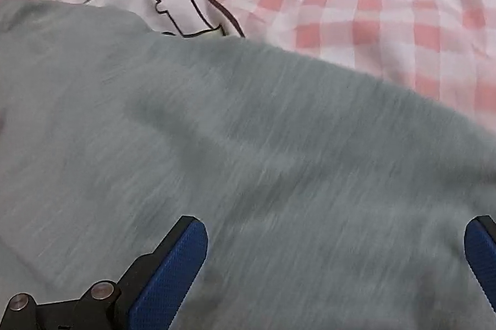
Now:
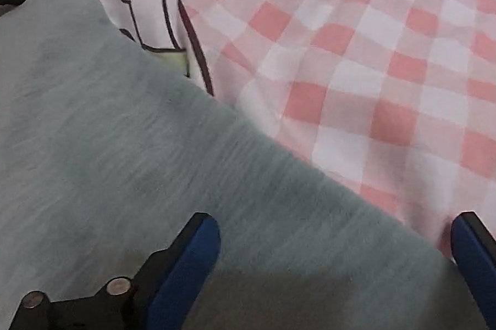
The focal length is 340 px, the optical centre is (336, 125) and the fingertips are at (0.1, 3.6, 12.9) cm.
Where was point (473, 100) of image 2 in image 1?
[417, 10]
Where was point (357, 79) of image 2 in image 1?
[337, 14]
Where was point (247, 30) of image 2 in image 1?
[258, 7]
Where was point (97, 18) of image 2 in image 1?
[141, 29]
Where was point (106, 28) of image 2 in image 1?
[151, 33]
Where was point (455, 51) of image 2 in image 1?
out of view
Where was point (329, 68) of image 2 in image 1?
[318, 13]
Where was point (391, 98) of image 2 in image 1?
[361, 19]
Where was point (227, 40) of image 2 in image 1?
[249, 12]
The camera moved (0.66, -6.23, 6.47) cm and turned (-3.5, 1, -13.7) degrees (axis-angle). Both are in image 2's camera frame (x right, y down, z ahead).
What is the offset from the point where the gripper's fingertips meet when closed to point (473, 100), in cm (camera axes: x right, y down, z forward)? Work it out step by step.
In image 1: (417, 10)
Lens distortion: too large to triangulate
Estimated depth: about 14.3 cm
Right of the camera: about 6.1 cm
Down from the camera: about -1.1 cm
From the fingertips = (right, down, depth) - fingertips = (6.1, -1.1, 14.3) - (0.1, 3.6, 12.9) = (6.0, -4.7, 1.4) cm
Would closing now pinch that exact spot? no
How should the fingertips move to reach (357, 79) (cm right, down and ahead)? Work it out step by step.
In image 1: (337, 14)
Lens distortion: small
Without the rotation = (337, 14) rotated by (3.5, -1, 13.7) degrees = (360, -6)
Shift in y = -6 - 79 = -85 px
Pixels from centre = -6 - 125 = -131 px
Depth = (focal length * move down - pixels from centre * move ahead) / shift = (340 * (-6.23) - (-131) * 6.47) / (-85) = (-2118.2 - (-847.57)) / (-85) = -1270.63 / (-85) = 14.9 cm
Right of the camera = (x - centre x) * depth / focal length = (357 - 336) * 14.9 / 340 = 0.9 cm
Down from the camera = (y - centre y) * depth / focal length = (79 - 125) * 14.9 / 340 = -2.0 cm
From the fingertips = (right, down, depth) - fingertips = (0.9, -2.0, 14.9) - (0.1, 3.6, 12.9) = (0.8, -5.6, 2.0) cm
Would closing now pinch that exact spot? no
